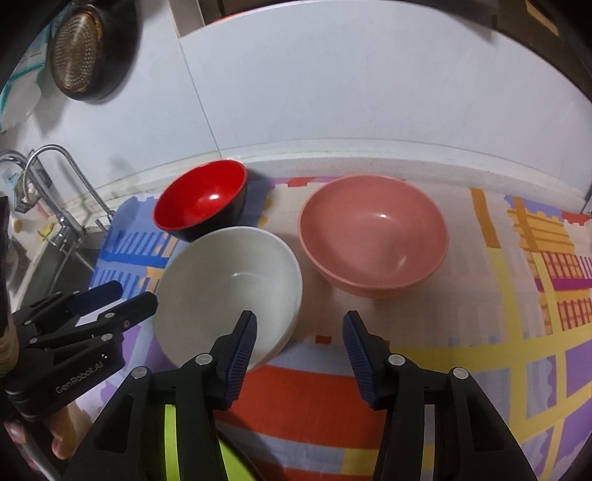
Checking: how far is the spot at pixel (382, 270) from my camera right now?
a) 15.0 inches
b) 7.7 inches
b
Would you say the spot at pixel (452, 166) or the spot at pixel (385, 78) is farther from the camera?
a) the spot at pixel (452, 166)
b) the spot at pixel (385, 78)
a
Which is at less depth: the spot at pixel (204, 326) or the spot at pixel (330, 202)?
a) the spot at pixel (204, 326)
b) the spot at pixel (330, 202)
a
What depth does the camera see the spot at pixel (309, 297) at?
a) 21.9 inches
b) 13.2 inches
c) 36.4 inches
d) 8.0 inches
d
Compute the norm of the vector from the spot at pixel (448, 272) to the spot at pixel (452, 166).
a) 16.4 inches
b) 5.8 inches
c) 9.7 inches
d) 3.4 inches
b
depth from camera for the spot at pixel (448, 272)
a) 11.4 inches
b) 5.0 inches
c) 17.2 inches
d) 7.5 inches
d
